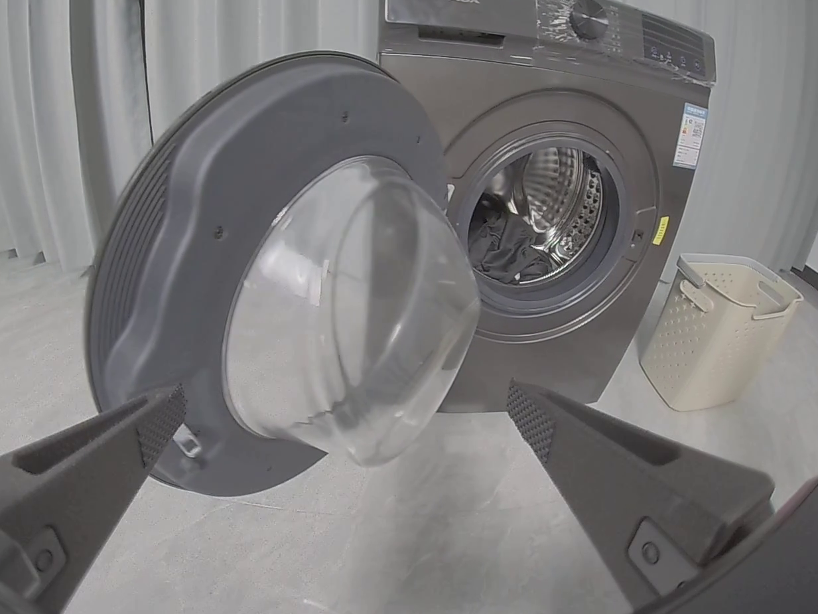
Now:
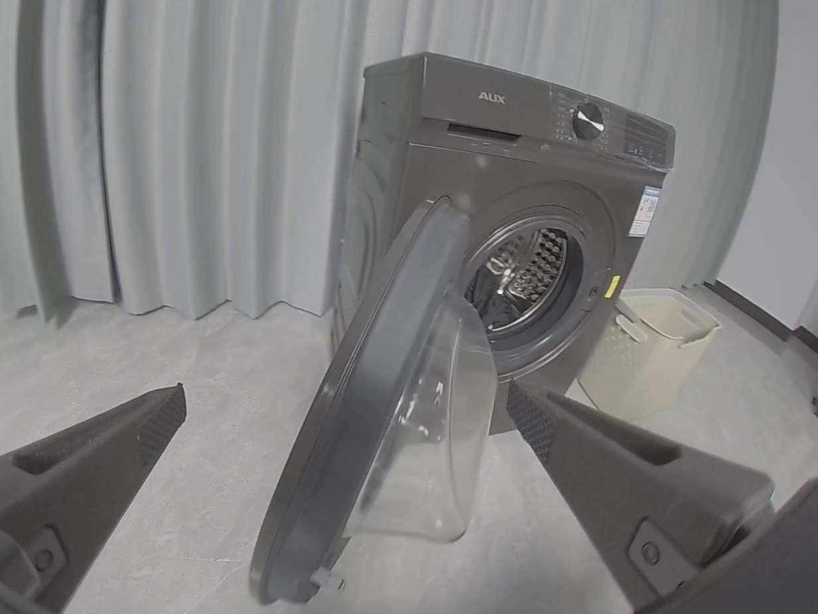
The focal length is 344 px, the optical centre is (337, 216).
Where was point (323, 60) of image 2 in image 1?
[344, 20]
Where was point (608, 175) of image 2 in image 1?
[630, 84]
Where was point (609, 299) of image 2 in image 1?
[658, 247]
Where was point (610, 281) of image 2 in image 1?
[657, 224]
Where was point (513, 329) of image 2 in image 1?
[545, 282]
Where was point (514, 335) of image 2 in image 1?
[545, 289]
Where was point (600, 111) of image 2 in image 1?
[604, 10]
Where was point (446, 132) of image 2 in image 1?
[418, 38]
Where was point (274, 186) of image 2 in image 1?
hidden
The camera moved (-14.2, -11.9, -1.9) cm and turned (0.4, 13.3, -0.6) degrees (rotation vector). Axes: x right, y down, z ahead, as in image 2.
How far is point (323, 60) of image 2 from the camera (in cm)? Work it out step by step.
Match in image 1: (344, 20)
Lens distortion: too large to triangulate
Estimated depth ~ 89.5 cm
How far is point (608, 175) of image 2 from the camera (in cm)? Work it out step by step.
Match in image 1: (630, 84)
Lens distortion: too large to triangulate
Estimated depth ~ 51.5 cm
